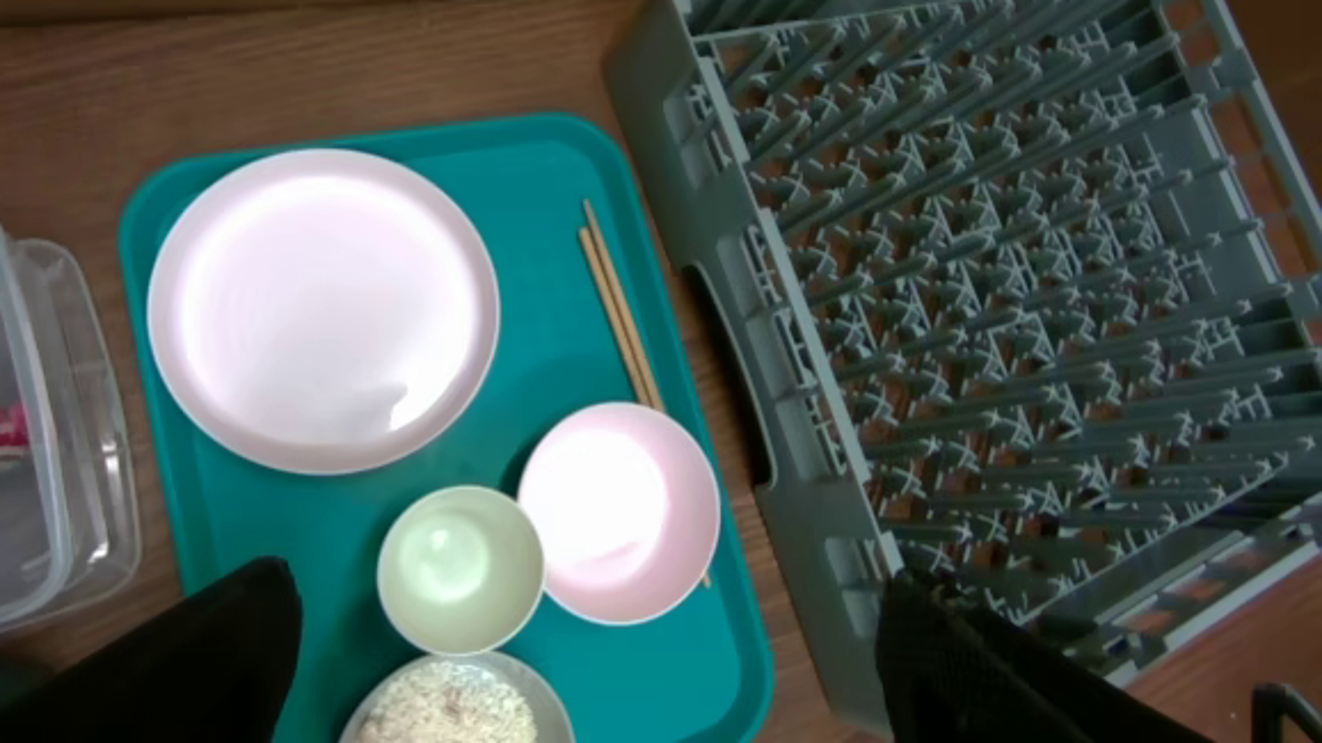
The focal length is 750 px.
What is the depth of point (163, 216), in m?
0.412
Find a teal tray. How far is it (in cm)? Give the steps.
Pixel: (664, 682)
Opposite edges: (159, 470), (685, 361)
Size in pixels = sqrt((685 - 159)^2 + (470 - 361)^2) = 537 px
Real size: about 30.4 cm
Depth = focal length * real size / size in pixels = 750 * 30.4 / 537 = 42.5 cm
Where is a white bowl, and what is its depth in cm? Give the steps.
Pixel: (460, 563)
Opposite edges: (460, 488), (460, 654)
Size in pixels = 654 - 488 = 166 px
Real size: about 7.5 cm
Depth = focal length * real size / size in pixels = 750 * 7.5 / 166 = 33.9 cm
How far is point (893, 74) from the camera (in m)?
0.567
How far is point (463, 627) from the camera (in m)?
0.343
